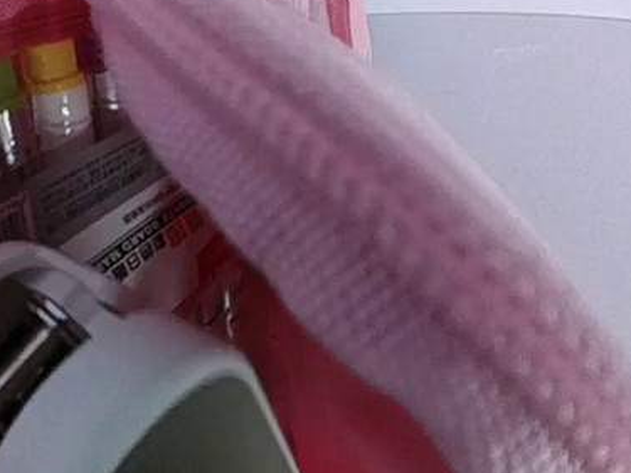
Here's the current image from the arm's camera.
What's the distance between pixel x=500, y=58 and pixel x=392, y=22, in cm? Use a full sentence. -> A straight line from pixel x=500, y=58 to pixel x=392, y=22 would be 13.5 centimeters long.
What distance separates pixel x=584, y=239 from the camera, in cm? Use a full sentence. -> The camera is separated from pixel x=584, y=239 by 53.9 centimeters.
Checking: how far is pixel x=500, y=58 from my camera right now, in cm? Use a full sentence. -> Along the camera's viewing axis, pixel x=500, y=58 is 60.0 centimeters out.
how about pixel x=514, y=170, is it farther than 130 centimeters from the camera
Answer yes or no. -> no
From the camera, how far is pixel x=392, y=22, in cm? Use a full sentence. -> Measured from the camera, pixel x=392, y=22 is 65.1 centimeters away.
